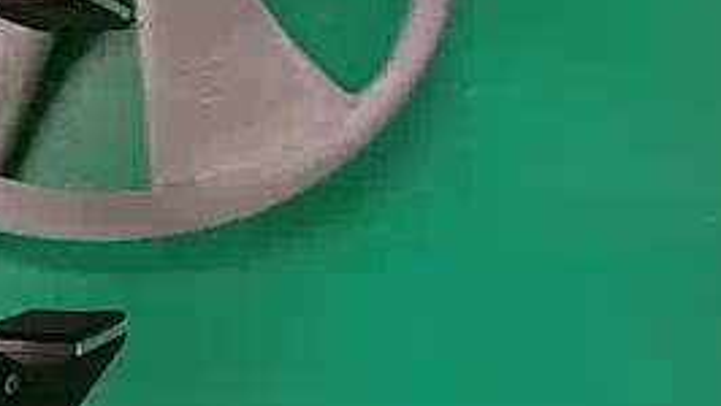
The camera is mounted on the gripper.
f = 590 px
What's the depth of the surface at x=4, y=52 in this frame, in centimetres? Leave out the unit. 24.5
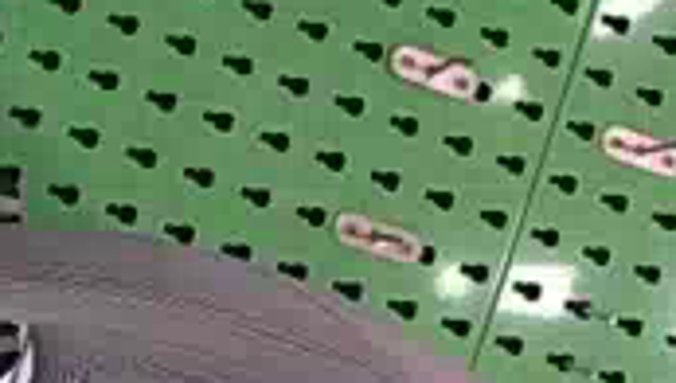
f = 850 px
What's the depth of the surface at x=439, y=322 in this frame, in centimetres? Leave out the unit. 70.6
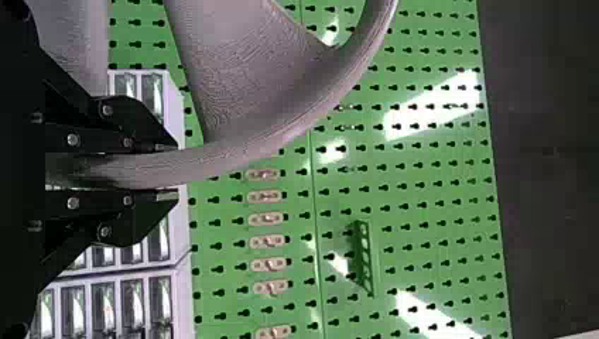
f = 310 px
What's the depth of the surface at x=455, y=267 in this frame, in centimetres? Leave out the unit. 74.1
